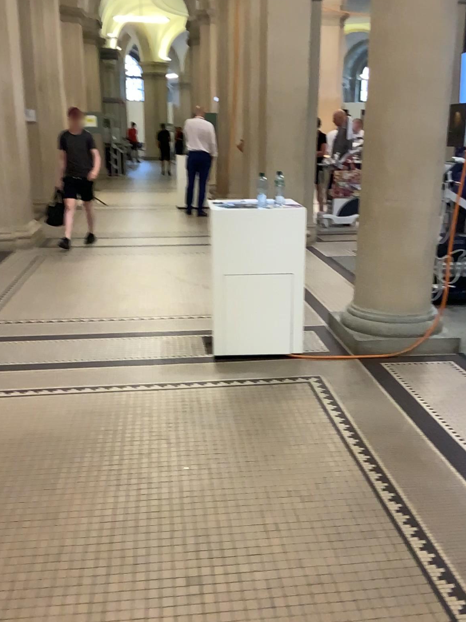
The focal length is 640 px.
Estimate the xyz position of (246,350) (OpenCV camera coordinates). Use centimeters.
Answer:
(9, 25, 419)

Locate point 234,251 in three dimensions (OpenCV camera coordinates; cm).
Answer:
(1, -38, 404)

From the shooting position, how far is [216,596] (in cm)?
207

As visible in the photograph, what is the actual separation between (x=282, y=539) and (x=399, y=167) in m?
2.61

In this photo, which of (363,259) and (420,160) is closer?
(420,160)

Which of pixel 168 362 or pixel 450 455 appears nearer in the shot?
pixel 450 455

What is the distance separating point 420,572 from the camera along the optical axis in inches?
85.8

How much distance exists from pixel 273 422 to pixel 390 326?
4.65 ft

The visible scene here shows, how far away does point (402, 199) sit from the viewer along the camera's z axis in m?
4.14

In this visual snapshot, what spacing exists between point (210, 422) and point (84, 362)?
115cm

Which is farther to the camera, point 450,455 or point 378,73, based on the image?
point 378,73

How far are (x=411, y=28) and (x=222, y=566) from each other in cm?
326

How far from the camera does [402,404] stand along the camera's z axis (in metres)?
3.53

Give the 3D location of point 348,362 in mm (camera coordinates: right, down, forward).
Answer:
(746, 330, 4166)

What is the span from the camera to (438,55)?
3.88 metres

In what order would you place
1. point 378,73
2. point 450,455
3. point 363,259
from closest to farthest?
point 450,455
point 378,73
point 363,259

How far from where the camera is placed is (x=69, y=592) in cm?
208

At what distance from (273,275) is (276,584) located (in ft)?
7.44

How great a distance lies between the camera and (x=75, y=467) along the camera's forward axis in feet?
9.32

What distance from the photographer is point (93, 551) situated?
2.28 metres

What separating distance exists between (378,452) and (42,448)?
1567 mm

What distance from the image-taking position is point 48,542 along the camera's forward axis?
2.33 meters

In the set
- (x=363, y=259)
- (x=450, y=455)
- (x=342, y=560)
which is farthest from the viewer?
(x=363, y=259)
